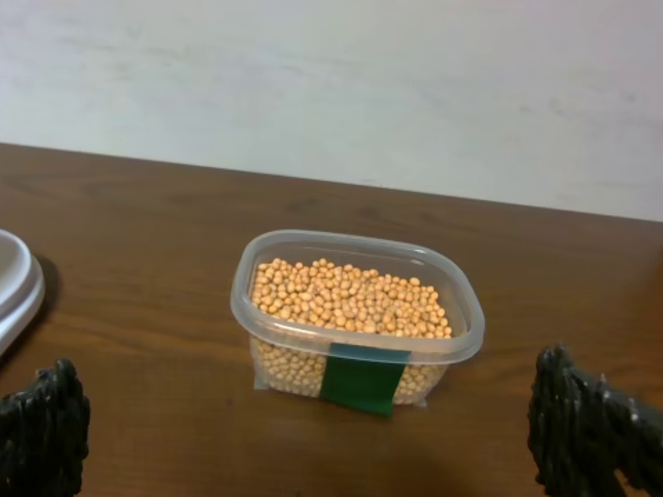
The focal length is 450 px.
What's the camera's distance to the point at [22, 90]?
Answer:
Roughly 53.2 cm
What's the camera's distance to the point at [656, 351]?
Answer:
Roughly 42.2 cm
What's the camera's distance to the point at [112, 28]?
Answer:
Roughly 50.7 cm
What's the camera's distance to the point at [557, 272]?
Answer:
Roughly 51.7 cm
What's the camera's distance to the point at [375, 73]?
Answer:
Roughly 56.6 cm
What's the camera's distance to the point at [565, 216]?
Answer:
Roughly 65.6 cm
